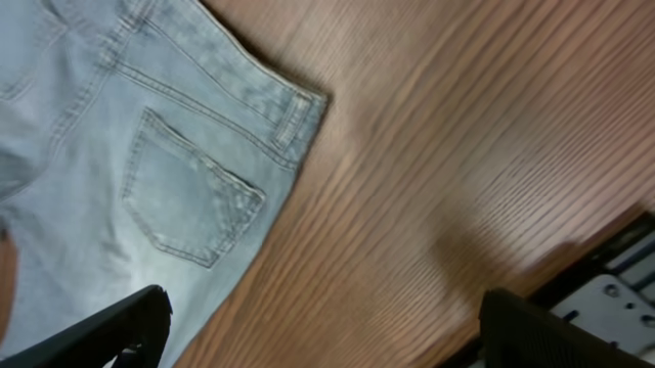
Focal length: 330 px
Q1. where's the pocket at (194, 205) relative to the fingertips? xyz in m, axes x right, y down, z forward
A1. -0.126, -0.012, 0.228

